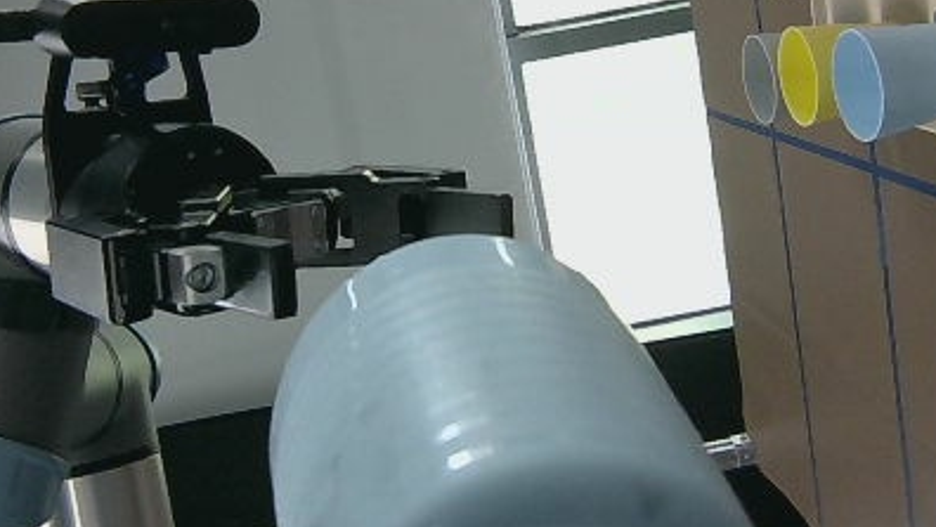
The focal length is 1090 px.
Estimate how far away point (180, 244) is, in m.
0.33
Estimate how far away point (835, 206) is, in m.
1.05
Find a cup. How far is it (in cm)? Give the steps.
Pixel: (901, 76)
Endpoints: (898, 27), (929, 119)
Span in the image = sqrt((929 - 898)**2 + (119 - 27)**2) = 97 px
Physical span ~ 6.3 cm
Distance = focal length * physical span / span in the image = 1090 * 6.3 / 97 = 70.8 cm
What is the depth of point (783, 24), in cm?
108.8
